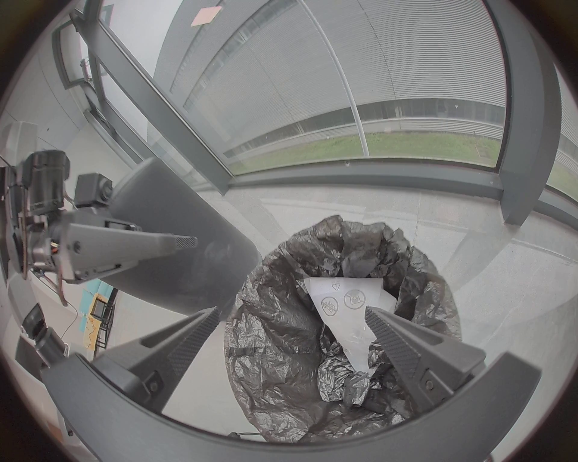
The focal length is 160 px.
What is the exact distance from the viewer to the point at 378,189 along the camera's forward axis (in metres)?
0.466

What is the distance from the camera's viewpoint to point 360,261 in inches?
6.34

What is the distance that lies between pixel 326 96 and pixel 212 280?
608 mm

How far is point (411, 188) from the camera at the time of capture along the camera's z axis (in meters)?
0.399

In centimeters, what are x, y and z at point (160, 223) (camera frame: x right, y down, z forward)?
(-24.3, -1.6, 24.5)

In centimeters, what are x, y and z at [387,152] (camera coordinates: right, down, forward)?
(33.2, -26.4, 43.7)

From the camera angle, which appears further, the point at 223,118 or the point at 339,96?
the point at 223,118

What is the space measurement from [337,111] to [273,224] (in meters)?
0.469

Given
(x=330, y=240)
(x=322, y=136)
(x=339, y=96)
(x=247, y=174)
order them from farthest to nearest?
(x=247, y=174) → (x=322, y=136) → (x=339, y=96) → (x=330, y=240)

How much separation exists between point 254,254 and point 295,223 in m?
0.186

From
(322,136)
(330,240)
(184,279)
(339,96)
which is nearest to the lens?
(330,240)

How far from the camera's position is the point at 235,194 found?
3.357 ft

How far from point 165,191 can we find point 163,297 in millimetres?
222

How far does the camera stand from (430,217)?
328mm

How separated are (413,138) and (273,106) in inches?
19.55

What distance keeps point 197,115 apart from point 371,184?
3.229ft

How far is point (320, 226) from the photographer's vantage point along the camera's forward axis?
0.181 metres

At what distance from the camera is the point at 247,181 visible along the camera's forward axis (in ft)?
3.090

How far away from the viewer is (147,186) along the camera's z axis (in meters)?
0.226

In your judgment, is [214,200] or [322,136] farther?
[214,200]

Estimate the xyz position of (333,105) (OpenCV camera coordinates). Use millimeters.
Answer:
(141, -395, 398)

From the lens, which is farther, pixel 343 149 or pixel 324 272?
pixel 343 149

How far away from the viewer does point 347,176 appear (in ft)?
1.704
